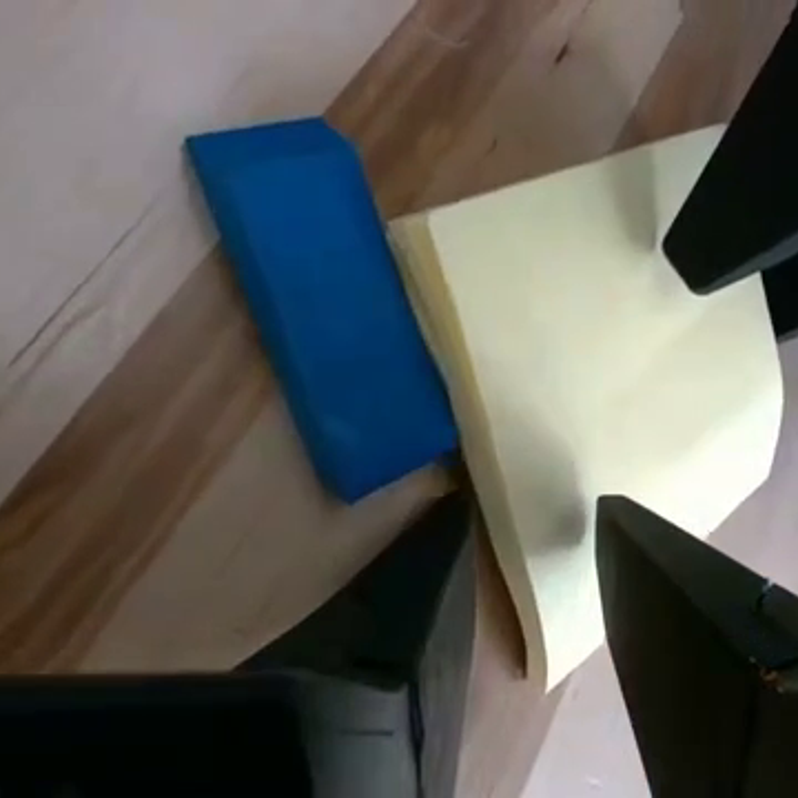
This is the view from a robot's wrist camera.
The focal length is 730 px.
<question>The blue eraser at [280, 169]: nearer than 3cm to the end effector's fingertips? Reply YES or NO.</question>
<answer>NO</answer>
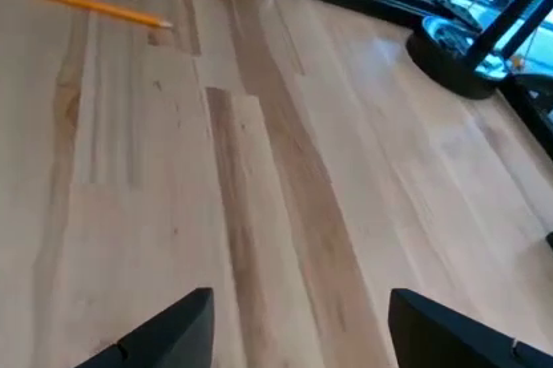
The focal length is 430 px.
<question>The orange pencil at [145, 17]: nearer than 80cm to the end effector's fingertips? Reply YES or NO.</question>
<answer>YES</answer>
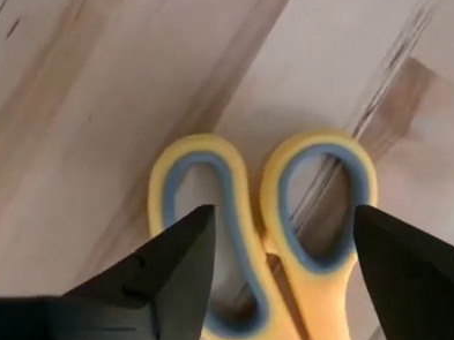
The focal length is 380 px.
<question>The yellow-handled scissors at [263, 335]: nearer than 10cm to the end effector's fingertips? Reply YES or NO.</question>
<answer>YES</answer>
